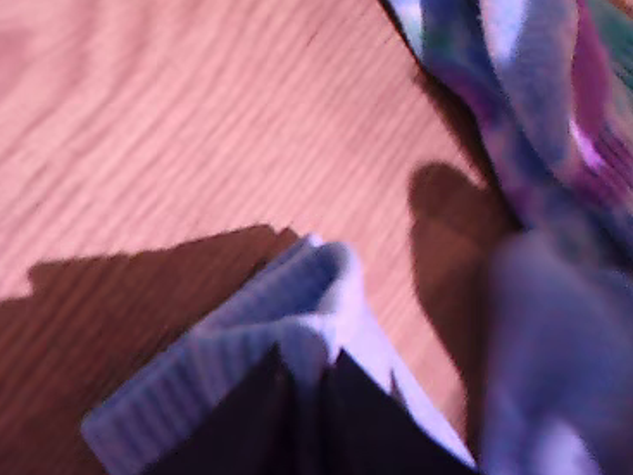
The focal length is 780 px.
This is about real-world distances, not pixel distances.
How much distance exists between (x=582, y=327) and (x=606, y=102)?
2.65 inches

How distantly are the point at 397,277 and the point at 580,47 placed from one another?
8.4 cm

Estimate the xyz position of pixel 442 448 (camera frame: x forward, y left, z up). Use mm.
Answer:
(95, -15, -25)

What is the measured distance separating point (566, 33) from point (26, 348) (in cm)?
15.8

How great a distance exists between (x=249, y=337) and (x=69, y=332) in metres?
0.054

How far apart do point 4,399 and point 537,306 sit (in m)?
0.138

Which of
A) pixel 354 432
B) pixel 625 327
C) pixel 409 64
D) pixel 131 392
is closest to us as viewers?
pixel 354 432

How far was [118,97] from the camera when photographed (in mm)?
187

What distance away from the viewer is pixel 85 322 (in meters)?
0.172

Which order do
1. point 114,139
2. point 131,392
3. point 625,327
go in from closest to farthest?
point 131,392 → point 114,139 → point 625,327

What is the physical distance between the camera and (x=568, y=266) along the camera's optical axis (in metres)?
0.222

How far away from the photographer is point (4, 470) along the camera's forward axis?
0.158 metres

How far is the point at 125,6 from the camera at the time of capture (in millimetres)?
194

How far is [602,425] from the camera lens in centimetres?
21.0

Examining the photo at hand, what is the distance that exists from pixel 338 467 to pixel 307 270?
0.069 m

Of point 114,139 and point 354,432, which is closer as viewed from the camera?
point 354,432

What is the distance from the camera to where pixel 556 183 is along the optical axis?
0.227 m

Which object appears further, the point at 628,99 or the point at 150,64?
the point at 628,99

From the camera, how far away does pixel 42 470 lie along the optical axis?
0.529 feet

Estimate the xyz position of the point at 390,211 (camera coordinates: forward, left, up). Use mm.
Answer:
(218, -21, 7)

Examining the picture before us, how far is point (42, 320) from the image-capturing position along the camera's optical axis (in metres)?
0.168

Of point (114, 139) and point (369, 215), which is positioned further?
point (369, 215)

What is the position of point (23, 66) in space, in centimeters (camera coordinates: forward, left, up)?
(17.8, 6.8, 4.0)
